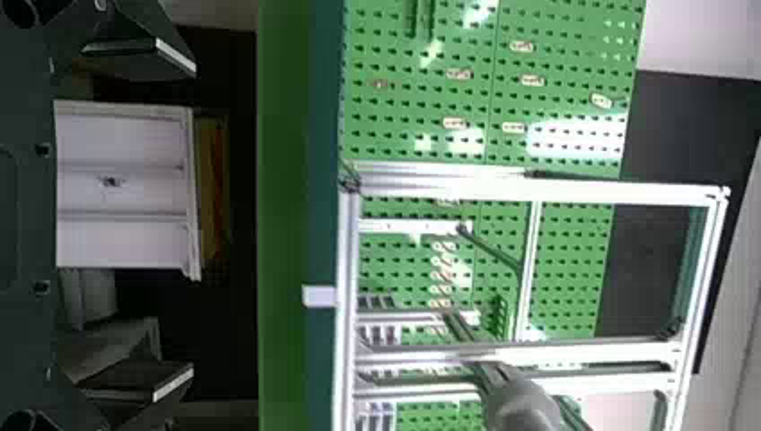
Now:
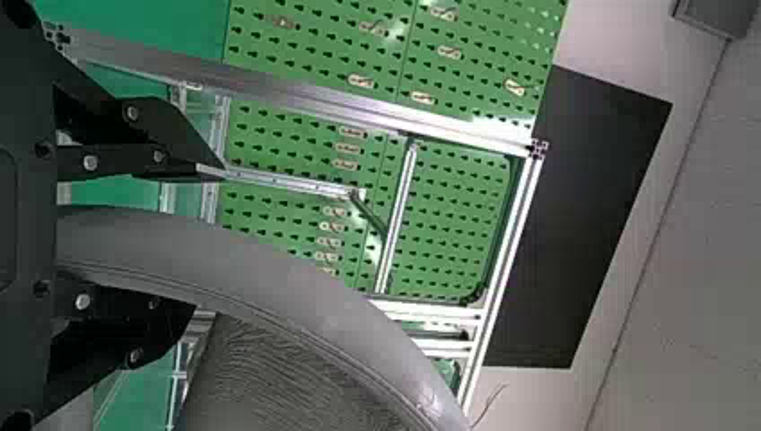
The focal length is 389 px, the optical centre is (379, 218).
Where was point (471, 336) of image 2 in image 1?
[673, 368]
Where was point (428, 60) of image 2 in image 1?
[513, 91]
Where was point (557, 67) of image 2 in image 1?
[643, 72]
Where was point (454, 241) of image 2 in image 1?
[561, 258]
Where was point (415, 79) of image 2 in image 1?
[503, 112]
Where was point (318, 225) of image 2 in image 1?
[430, 261]
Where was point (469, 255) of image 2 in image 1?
[577, 270]
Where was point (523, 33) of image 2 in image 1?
[602, 47]
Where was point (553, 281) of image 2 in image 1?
[666, 283]
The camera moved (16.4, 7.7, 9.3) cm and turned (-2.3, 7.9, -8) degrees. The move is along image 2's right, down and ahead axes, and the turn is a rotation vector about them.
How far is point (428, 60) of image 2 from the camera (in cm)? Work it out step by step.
Match in image 1: (513, 91)
Lens distortion: small
Corrected for the turn = (513, 91) rotated by (2.3, -7.9, 8) degrees = (474, 95)
Shift in x = 474 − 428 = 46 px
Pixels from centre = 474 − 379 = 95 px
Depth = (focal length × move right − pixels from centre × move ahead) ÷ shift = (389 × 16.4 − 95 × 9.3) ÷ 46 = (6379.6 − 883.5) ÷ 46 = 5496.1 ÷ 46 = 119.5 cm
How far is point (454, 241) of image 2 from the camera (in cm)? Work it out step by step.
Match in image 1: (561, 258)
Lens distortion: small
Corrected for the turn = (561, 258) rotated by (2.3, -7.9, 8) degrees = (493, 261)
Shift in x = 493 − 454 = 39 px
Pixels from centre = 493 − 379 = 114 px
Depth = (focal length × move right − pixels from centre × move ahead) ÷ shift = (389 × 16.4 − 114 × 9.3) ÷ 39 = (6379.6 − 1060.2) ÷ 39 = 5319.4 ÷ 39 = 136.4 cm
